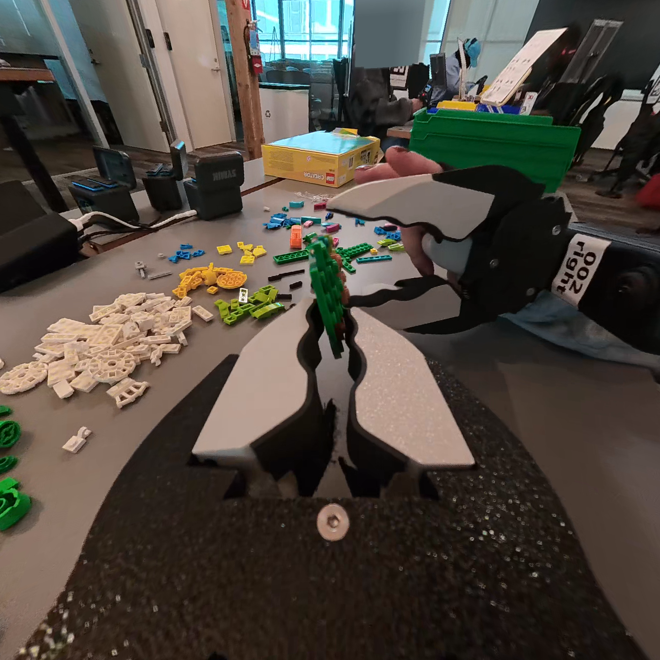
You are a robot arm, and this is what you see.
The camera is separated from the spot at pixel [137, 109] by 366.4 cm.
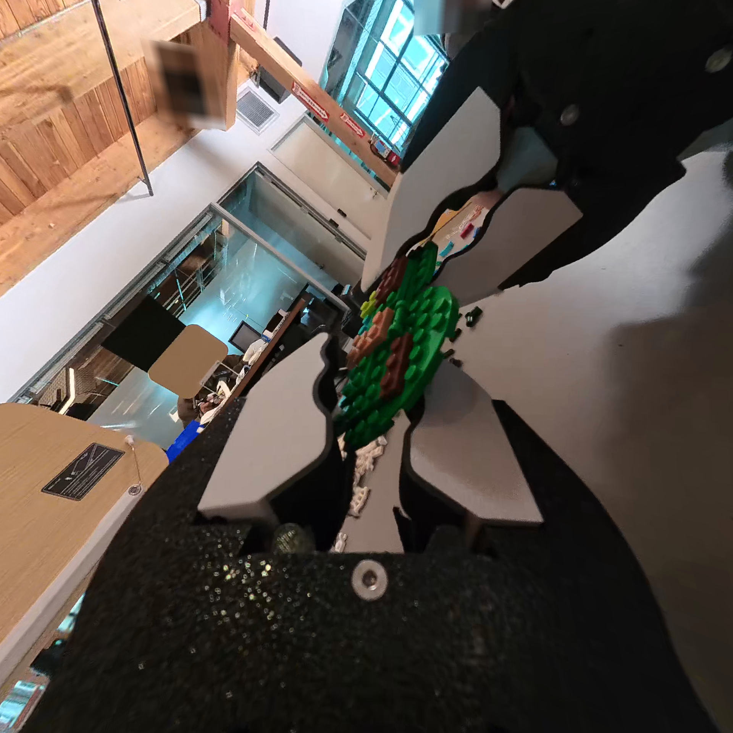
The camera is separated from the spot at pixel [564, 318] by 20.4 cm.
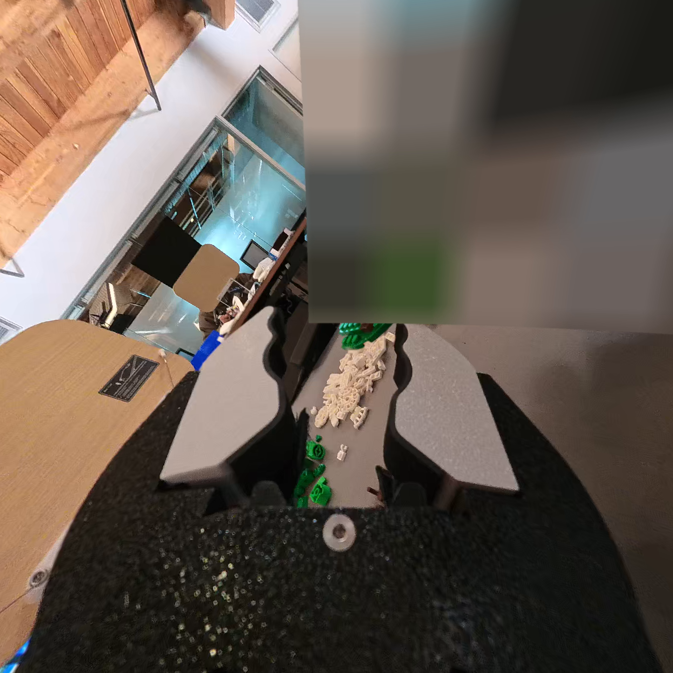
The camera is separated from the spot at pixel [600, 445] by 11.8 cm.
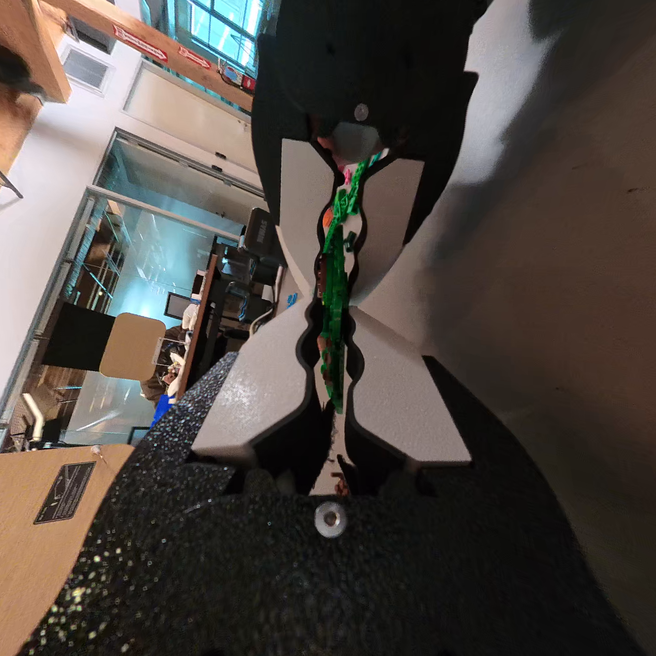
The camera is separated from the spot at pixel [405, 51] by 10.4 cm.
